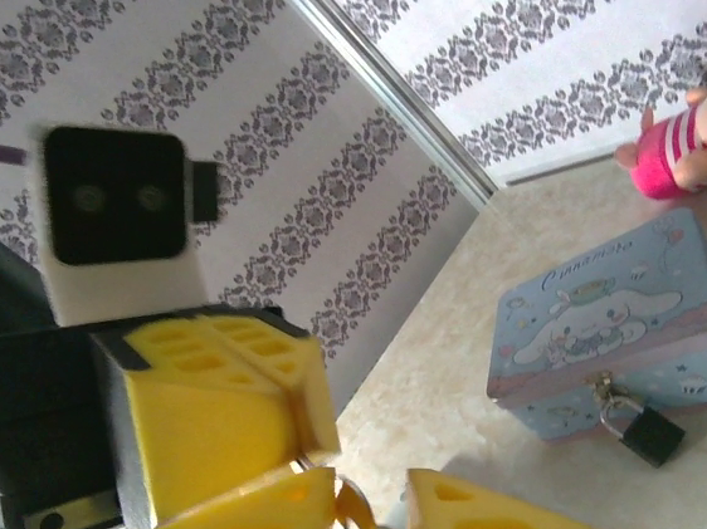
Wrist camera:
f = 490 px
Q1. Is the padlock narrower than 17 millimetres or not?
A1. No.

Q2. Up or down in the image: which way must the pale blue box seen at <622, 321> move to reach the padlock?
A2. Down.

